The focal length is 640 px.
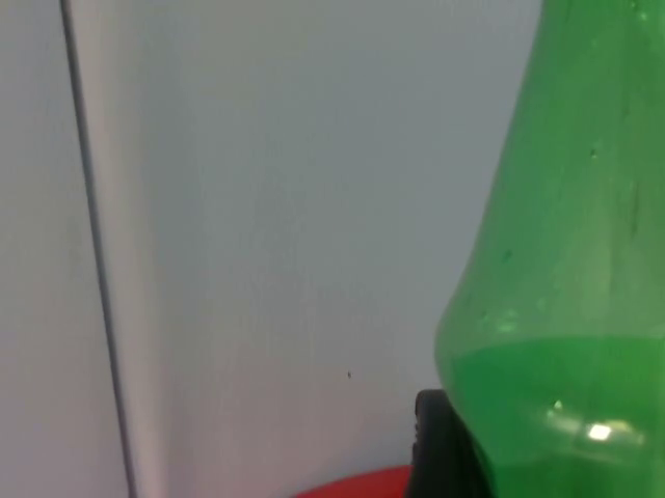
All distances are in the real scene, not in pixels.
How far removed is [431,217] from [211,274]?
109 millimetres

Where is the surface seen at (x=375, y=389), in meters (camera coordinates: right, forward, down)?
(0.018, 0.296, 0.060)

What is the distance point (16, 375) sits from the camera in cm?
20.0

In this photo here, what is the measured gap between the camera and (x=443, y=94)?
271 mm

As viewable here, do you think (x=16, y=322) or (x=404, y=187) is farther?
(x=404, y=187)

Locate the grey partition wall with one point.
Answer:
(260, 208)

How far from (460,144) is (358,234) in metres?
0.064

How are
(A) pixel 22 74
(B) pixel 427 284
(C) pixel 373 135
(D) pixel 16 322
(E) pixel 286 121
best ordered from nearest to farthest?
(A) pixel 22 74 → (D) pixel 16 322 → (E) pixel 286 121 → (C) pixel 373 135 → (B) pixel 427 284

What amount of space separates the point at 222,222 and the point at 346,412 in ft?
0.380

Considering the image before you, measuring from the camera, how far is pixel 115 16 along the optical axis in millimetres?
184

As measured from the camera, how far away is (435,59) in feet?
0.867

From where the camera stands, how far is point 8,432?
0.669 feet

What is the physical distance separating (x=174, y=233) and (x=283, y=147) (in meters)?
0.050

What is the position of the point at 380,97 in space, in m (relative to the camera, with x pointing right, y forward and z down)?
(0.017, 0.252, -0.065)

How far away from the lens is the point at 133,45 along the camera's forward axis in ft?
0.619

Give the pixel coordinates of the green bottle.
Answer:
[561,311]

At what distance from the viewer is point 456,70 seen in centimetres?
27.0

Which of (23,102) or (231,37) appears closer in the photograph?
(23,102)

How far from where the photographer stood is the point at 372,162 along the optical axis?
0.844 ft
